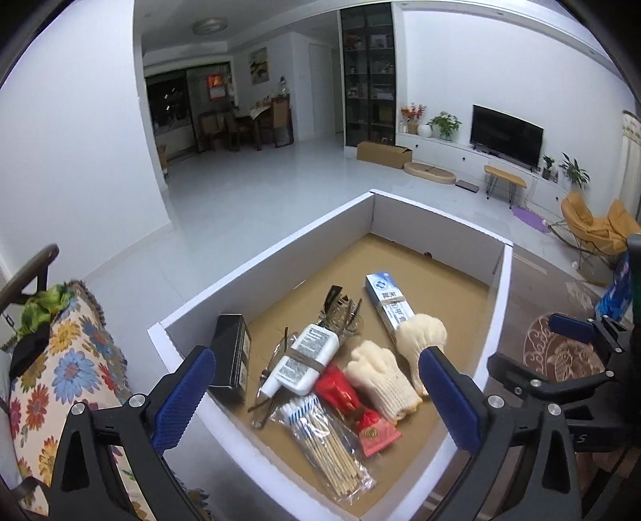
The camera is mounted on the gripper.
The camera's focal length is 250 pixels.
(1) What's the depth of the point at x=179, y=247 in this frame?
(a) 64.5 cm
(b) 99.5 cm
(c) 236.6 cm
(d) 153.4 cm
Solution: d
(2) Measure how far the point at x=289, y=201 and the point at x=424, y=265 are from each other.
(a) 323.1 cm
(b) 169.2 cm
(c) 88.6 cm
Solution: b
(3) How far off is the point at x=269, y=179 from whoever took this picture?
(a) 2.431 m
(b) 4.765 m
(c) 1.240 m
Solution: a
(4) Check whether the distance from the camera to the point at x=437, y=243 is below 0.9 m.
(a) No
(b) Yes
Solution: b
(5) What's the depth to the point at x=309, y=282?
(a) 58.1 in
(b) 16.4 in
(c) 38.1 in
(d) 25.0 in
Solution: b
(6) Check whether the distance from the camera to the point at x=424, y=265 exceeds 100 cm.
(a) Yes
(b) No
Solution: b
